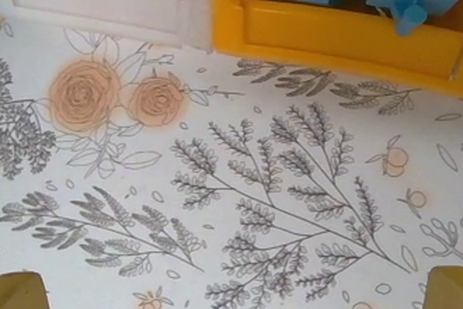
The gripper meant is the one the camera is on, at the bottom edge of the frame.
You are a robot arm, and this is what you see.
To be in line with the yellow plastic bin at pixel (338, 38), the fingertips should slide 4.5 cm right.
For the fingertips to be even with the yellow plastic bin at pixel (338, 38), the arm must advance 14.6 cm.
